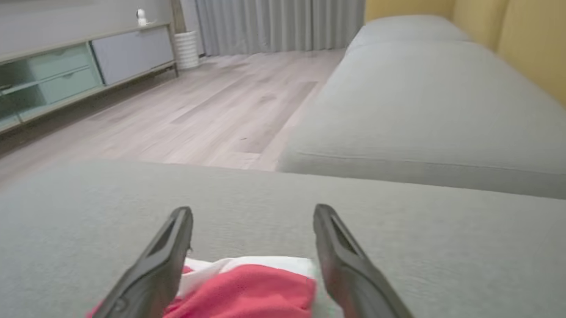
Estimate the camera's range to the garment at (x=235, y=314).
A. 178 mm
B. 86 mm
A.
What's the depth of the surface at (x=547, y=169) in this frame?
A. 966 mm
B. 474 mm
B.
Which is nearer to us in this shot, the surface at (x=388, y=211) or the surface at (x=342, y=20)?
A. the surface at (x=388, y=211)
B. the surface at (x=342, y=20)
A.
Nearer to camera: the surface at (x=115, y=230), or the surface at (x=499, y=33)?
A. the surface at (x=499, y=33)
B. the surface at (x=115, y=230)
B.
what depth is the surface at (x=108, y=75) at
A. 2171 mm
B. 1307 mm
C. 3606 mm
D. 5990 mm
A.
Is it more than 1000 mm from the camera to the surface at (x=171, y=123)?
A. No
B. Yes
B.
